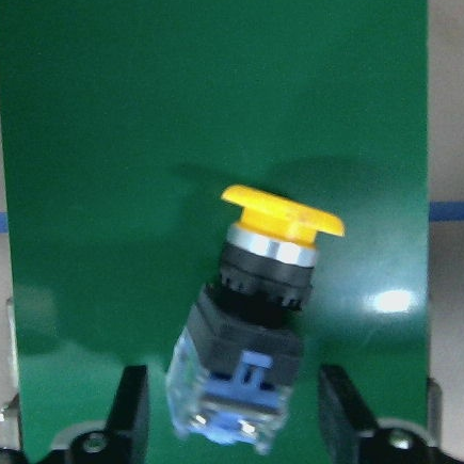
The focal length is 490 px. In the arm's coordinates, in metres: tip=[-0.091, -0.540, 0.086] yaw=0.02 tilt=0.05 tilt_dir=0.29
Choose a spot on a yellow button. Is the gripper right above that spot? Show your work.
Yellow button: pixel (256, 325)
Spot straight below the gripper: (237, 387)
Error right in the picture ≈ 0.005 m
Error up in the picture ≈ 0.022 m
Picture right, in the arm's axes = (cos(yaw), sin(yaw)) = (cos(0.02), sin(0.02)) = (1.000, 0.020)
Picture up, in the arm's axes = (-sin(yaw), cos(yaw)) = (-0.020, 1.000)
Move = error right × picture right + error up × picture up = 0.005 × (1.000, 0.020) + 0.022 × (-0.020, 1.000) = (0.005, 0.022) m
New position = tip + move = (-0.091, -0.540) + (0.005, 0.022) = (-0.086, -0.518) m
Length of the move = √(0.005² + 0.022²) = 0.023 m
Lined up (within 0.02 m)? 0.023 ≥ 0.02, so no
